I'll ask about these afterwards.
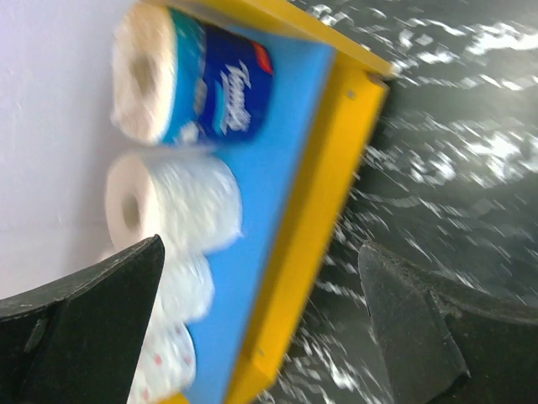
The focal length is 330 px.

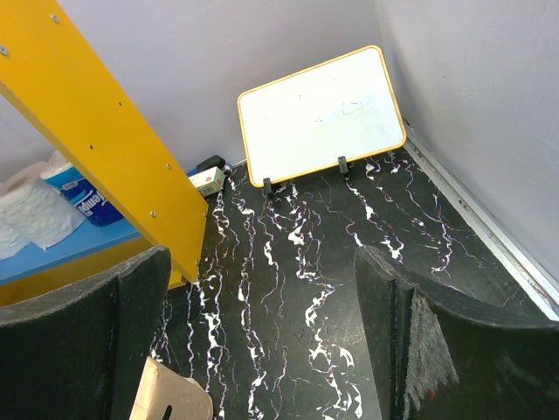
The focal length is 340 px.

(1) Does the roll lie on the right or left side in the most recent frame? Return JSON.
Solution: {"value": "left"}
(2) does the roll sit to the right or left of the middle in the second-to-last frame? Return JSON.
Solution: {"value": "left"}
